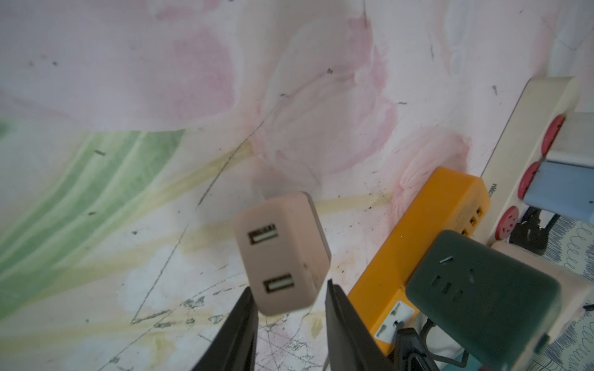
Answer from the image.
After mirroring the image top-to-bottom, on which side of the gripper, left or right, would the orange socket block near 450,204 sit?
Right.
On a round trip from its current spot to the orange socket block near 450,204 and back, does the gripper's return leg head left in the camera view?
Yes.
